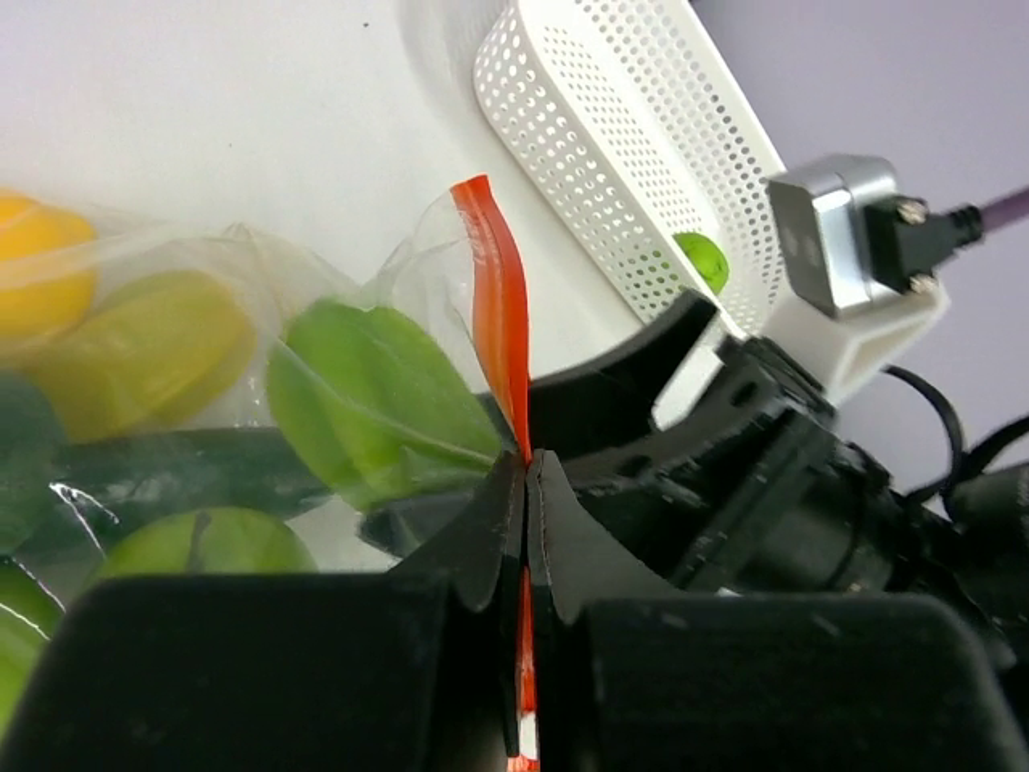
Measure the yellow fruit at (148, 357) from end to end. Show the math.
Actual size ~ 8.9 cm
Edges: (59, 419), (234, 298)
Apparent size = sqrt((234 - 59)**2 + (419 - 298)**2) = 213 px
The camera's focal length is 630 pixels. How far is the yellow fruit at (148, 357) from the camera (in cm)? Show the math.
Depth = focal length * actual size / apparent size = 630 * 8.9 / 213 = 26.3 cm
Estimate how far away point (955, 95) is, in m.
0.60
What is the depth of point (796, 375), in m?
0.17
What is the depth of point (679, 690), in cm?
3.1
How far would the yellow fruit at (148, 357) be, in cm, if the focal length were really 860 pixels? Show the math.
Depth = focal length * actual size / apparent size = 860 * 8.9 / 213 = 35.9 cm
